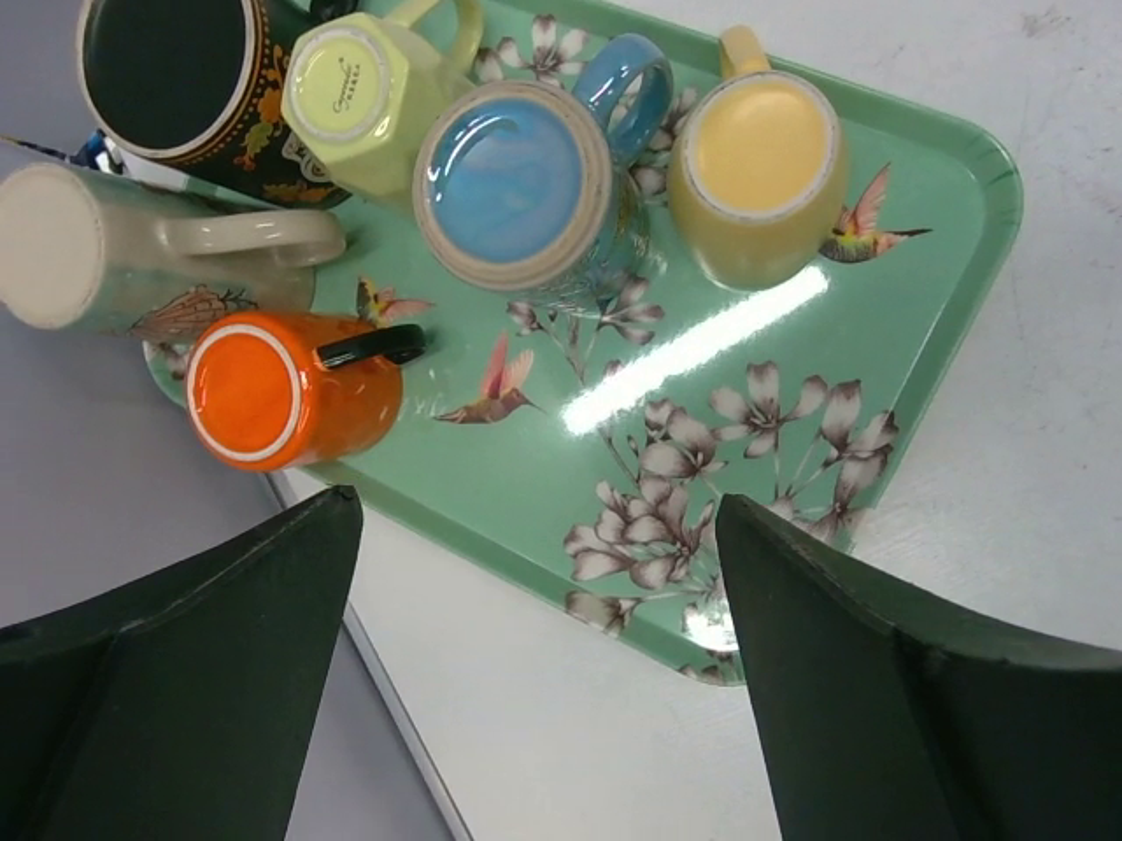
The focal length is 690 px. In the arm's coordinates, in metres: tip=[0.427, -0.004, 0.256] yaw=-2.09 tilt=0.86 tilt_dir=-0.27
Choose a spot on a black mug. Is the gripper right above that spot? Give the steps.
Black mug: pixel (174, 72)
Where the gripper would land: (670, 436)
Gap right in the image ≈ -0.215 m
Gap up in the image ≈ 0.169 m
Image right, in the arm's axes = (cos(yaw), sin(yaw)) = (cos(-2.09), sin(-2.09)) = (-0.496, -0.868)
Image up, in the arm's axes = (-sin(yaw), cos(yaw)) = (0.868, -0.496)
Move = gap right × image right + gap up × image up = -0.215 × (-0.496, -0.868) + 0.169 × (0.868, -0.496) = (0.253, 0.103) m
Goal = tip + move = (0.427, -0.004) + (0.253, 0.103) = (0.680, 0.099) m
Length of the move = √(0.253² + 0.103²) = 0.273 m
Lined up (within 0.02 m)? 0.273 ≥ 0.02, so no
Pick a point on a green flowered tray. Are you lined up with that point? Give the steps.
Green flowered tray: pixel (702, 528)
Where the gripper would land: (670, 436)
Gap right in the image ≈ 0.017 m
Gap up in the image ≈ -0.050 m
Image right, in the arm's axes = (cos(yaw), sin(yaw)) = (cos(-2.09), sin(-2.09)) = (-0.496, -0.868)
Image up, in the arm's axes = (-sin(yaw), cos(yaw)) = (0.868, -0.496)
Move = gap right × image right + gap up × image up = 0.017 × (-0.496, -0.868) + (-0.050) × (0.868, -0.496) = (-0.052, 0.010) m
Goal = tip + move = (0.427, -0.004) + (-0.052, 0.010) = (0.375, 0.006) m
Length of the move = √((-0.052)² + 0.010²) = 0.053 m
Lined up (within 0.02 m)? 0.053 ≥ 0.02, so no
